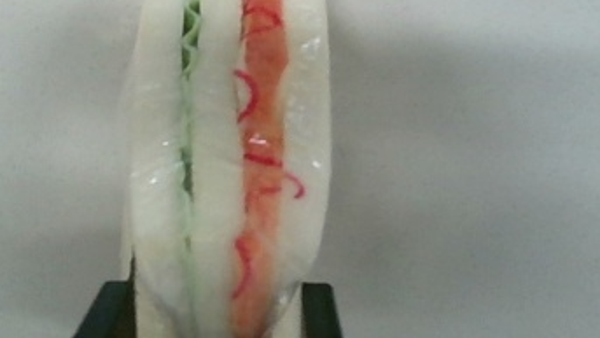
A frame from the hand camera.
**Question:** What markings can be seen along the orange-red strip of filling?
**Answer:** There are thin, curly red strands scattered along it.

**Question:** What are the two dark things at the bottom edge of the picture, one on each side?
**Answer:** The gripper's fingers

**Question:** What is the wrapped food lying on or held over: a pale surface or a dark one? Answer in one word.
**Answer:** Pale

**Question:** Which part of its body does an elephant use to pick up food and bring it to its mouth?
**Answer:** An elephant uses its trunk to pick up food.

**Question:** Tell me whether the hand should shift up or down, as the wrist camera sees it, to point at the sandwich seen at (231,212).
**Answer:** up

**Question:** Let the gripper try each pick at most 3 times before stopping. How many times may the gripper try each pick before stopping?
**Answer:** It may try each pick at most 3 times.

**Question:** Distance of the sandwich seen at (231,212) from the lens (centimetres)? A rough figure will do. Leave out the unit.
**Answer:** 15

